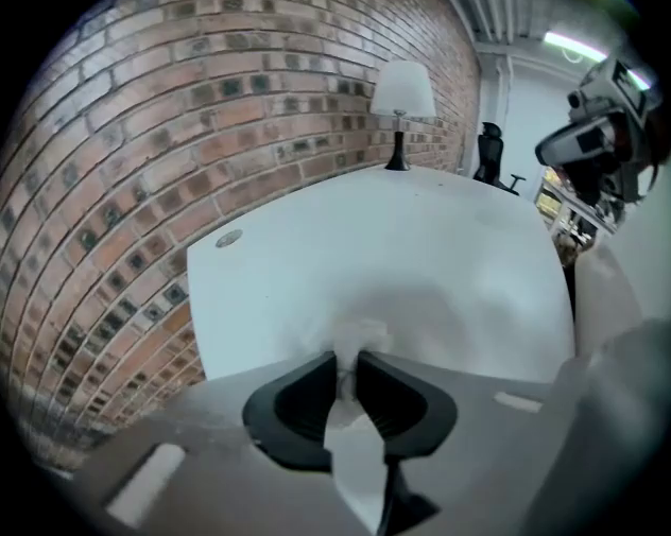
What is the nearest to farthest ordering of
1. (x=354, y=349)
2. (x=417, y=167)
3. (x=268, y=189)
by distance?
(x=354, y=349)
(x=268, y=189)
(x=417, y=167)

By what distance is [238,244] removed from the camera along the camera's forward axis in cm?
25.7

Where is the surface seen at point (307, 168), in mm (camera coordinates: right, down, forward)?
(-83, -289, 422)

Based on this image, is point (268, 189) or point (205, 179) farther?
point (268, 189)

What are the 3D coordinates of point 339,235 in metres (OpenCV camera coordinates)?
(0.005, -0.048, 0.234)

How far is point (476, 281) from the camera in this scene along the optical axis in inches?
5.66

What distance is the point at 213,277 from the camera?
0.203 meters

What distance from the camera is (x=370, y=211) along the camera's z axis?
10.97 inches

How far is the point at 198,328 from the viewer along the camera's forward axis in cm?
14.4

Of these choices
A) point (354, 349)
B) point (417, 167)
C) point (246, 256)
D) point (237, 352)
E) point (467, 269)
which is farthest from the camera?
point (417, 167)

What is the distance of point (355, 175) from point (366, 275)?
1.431 ft

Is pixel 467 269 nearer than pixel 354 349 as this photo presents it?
No

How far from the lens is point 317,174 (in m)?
0.455

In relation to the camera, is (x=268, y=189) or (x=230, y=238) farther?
(x=268, y=189)

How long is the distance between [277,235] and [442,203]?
32.7 centimetres

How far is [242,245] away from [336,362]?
243 millimetres

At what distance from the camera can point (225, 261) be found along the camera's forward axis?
22.7 centimetres

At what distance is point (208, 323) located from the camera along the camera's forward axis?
0.488 feet

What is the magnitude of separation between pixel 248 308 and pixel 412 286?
0.173m

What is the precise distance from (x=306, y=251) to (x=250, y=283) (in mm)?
84

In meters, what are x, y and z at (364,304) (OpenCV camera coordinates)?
(0.027, 0.034, 0.146)

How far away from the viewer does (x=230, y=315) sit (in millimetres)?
154

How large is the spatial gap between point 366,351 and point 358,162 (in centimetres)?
62.7
